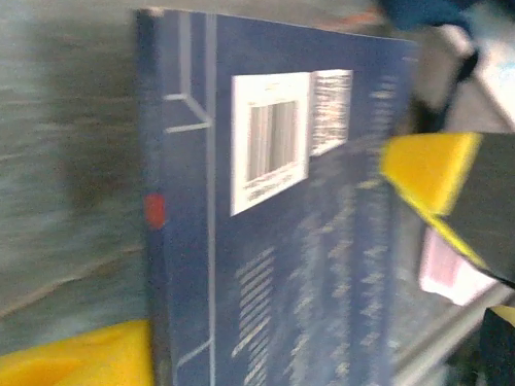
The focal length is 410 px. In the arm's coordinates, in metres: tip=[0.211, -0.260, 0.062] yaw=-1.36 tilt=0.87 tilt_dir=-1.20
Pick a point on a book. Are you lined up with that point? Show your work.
Book: at (270, 116)
Spot straight below the gripper: (248, 287)
Gap right in the image: about 0.013 m
Gap up in the image: about 0.044 m
Image right, in the arm's axes = (cos(yaw), sin(yaw)) = (cos(-1.36), sin(-1.36)) = (0.209, -0.978)
Image up, in the arm's axes = (-sin(yaw), cos(yaw)) = (0.978, 0.209)
Move = gap right * image right + gap up * image up = 0.013 * (0.209, -0.978) + 0.044 * (0.978, 0.209) = (0.046, -0.004) m
Target = tip + move = (0.211, -0.260) + (0.046, -0.004) = (0.257, -0.264) m
Distance to move = sqrt(0.046^2 + (-0.004)^2) = 0.046 m
Lined up (within 0.02 m)? 0.046 >= 0.02, so no
